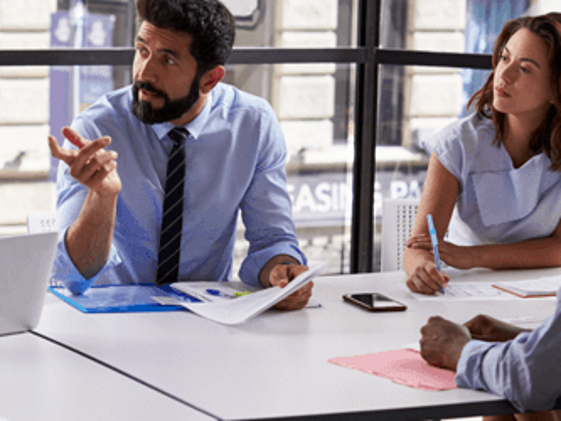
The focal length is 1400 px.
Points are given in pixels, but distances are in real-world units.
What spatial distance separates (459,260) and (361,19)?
216 centimetres

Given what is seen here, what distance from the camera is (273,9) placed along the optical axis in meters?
6.06

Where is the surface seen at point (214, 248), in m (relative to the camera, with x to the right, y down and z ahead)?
(-0.16, 0.09, 3.33)

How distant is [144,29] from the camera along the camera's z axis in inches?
128

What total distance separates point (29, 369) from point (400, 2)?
3513mm

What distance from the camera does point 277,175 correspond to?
3.36 metres

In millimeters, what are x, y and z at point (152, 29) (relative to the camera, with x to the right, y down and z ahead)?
(-293, -417, 3218)

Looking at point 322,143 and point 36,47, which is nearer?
point 36,47

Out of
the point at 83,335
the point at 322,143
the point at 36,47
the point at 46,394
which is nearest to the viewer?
the point at 46,394

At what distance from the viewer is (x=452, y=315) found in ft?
9.51

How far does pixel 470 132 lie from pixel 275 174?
0.49 meters

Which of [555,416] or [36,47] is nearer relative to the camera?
[555,416]

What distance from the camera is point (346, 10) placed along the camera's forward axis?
585 centimetres

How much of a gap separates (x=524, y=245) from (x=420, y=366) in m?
1.10

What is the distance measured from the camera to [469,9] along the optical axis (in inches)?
230

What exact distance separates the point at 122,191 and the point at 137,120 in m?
0.17

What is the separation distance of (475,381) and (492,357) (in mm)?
49

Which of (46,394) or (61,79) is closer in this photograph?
(46,394)

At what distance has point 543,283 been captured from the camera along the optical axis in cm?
328

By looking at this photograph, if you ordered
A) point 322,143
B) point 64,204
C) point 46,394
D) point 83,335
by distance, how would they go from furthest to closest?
point 322,143
point 64,204
point 83,335
point 46,394

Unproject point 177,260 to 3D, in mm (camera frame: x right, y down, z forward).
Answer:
(-239, 116, 3273)

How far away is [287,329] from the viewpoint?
106 inches

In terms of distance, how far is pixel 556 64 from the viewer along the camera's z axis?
3.41 m
